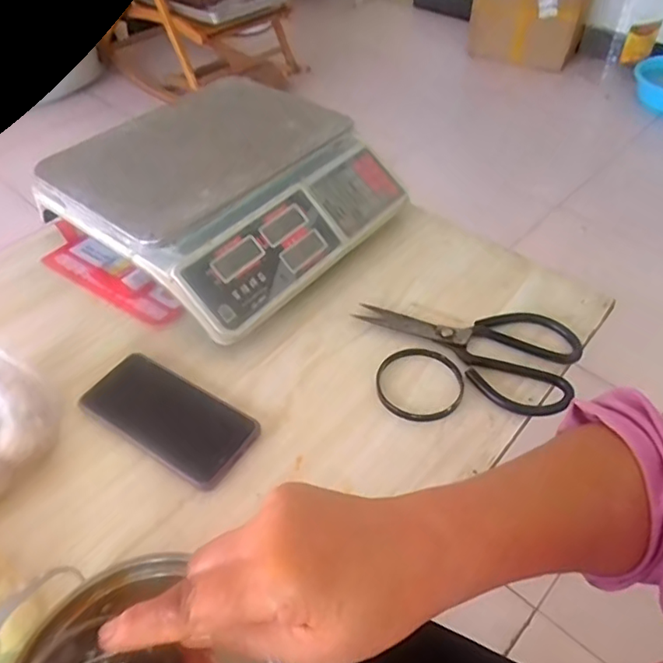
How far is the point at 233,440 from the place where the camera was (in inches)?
20.03

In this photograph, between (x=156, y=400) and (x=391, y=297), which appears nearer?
(x=156, y=400)

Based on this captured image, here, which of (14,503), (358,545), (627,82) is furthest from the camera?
(627,82)

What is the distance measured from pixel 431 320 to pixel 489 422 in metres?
0.139

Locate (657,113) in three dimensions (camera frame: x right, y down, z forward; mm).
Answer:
(1251, -839, 2226)

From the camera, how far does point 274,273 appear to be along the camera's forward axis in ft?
2.016

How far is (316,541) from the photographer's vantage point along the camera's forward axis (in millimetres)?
242

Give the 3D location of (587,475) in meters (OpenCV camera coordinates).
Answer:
(0.142, 0.079, 0.321)

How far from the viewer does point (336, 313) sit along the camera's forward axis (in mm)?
626

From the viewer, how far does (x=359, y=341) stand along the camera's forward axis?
1.950ft

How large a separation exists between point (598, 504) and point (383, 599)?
0.463 feet

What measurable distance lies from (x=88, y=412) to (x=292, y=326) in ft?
0.713

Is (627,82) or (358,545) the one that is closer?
(358,545)

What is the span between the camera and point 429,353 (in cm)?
58.0

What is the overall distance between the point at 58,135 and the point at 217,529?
8.082ft

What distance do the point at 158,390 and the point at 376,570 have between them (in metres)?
0.347

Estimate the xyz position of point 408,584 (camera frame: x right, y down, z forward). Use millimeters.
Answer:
(33, 108, 248)

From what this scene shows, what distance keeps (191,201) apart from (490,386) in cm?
35.4

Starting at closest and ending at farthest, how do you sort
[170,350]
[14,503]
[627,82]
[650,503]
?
[650,503], [14,503], [170,350], [627,82]

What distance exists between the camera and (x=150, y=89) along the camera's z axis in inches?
98.77

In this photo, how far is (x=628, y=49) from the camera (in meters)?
2.395

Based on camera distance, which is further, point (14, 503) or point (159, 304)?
point (159, 304)

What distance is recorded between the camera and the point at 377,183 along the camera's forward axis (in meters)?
0.711
